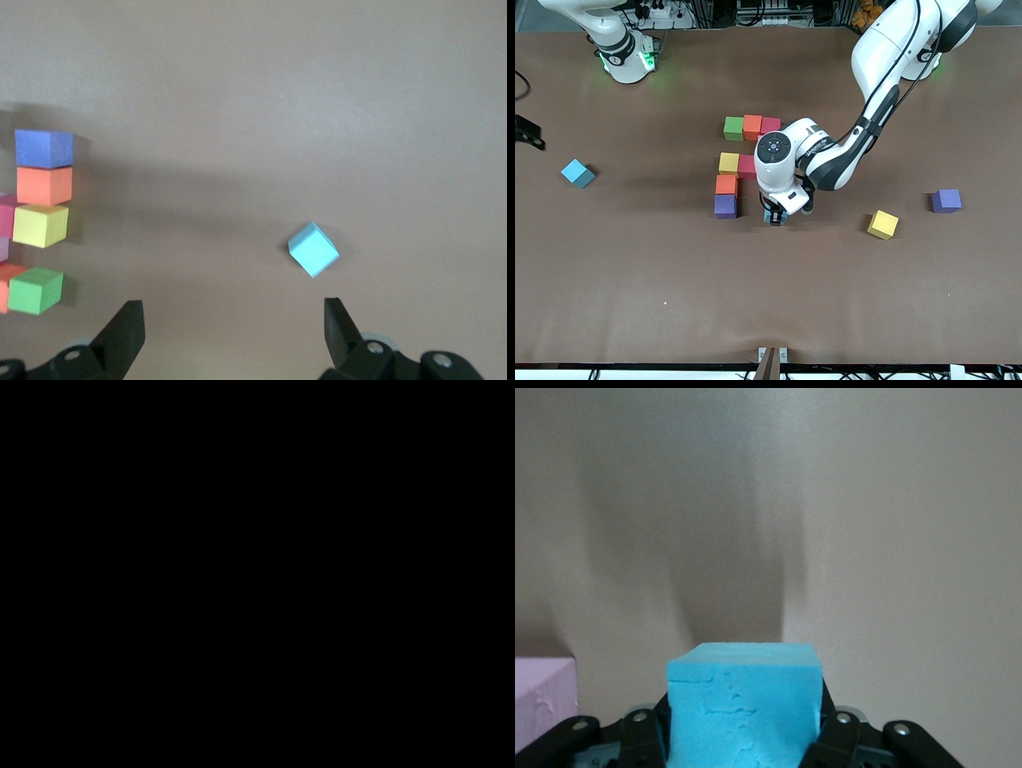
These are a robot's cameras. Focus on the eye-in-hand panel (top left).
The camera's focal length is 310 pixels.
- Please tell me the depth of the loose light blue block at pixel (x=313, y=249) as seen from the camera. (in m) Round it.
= 0.51
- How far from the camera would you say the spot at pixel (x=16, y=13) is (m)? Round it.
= 0.53
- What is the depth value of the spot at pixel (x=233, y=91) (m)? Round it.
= 0.53
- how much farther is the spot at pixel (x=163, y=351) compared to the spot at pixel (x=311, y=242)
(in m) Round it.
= 0.12
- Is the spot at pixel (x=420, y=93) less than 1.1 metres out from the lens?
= yes
